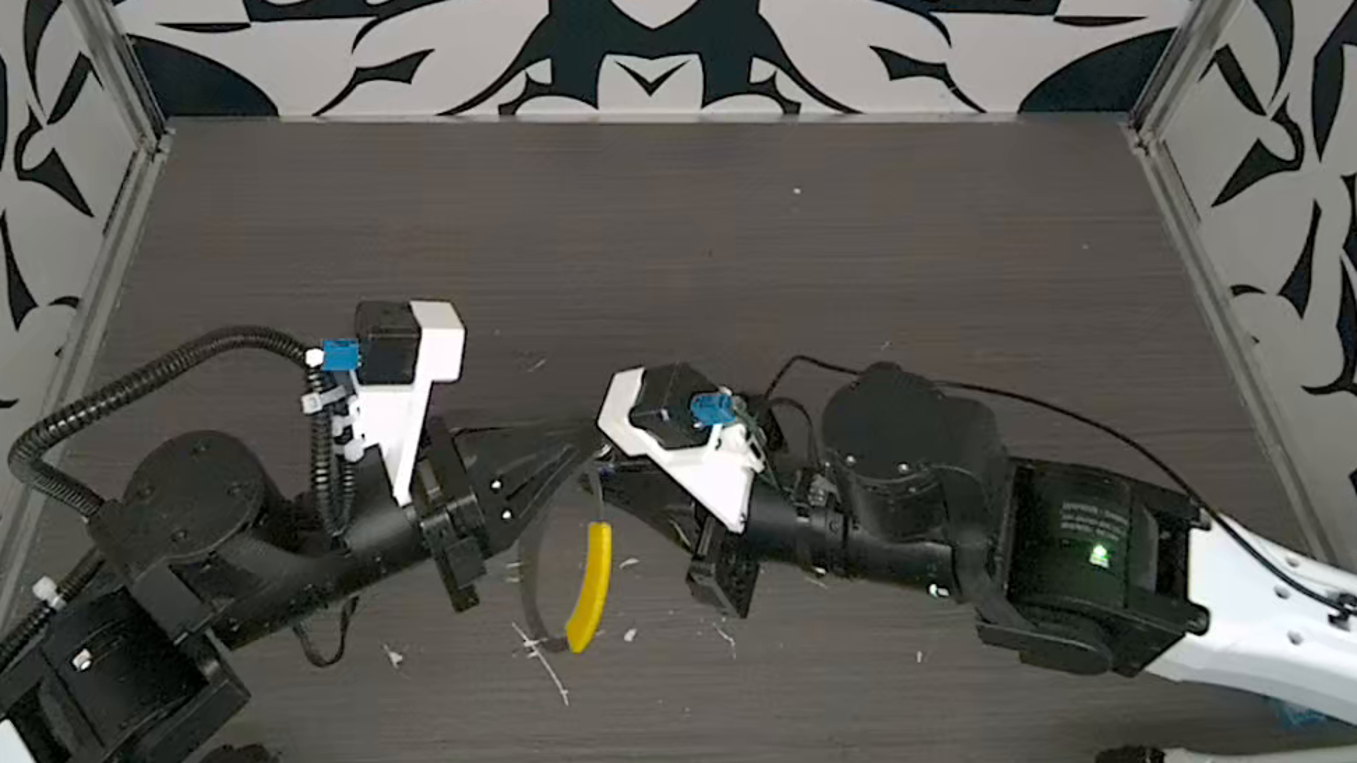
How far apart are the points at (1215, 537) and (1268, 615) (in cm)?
3.5
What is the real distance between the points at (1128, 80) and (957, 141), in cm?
21.3
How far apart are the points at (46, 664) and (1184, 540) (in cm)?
50.0
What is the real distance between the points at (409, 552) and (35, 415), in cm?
72.6
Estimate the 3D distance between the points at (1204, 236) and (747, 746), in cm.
79.0
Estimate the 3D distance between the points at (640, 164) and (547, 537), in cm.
68.5
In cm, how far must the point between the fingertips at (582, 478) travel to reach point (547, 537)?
4.3
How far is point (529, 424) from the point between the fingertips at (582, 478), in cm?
7.2
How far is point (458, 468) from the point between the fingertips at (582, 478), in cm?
10.5
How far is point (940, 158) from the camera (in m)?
1.246
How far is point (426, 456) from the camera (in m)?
0.511
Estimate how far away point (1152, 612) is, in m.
0.435
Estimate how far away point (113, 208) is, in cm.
120.9
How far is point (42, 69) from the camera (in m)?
1.055
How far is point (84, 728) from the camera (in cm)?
45.6
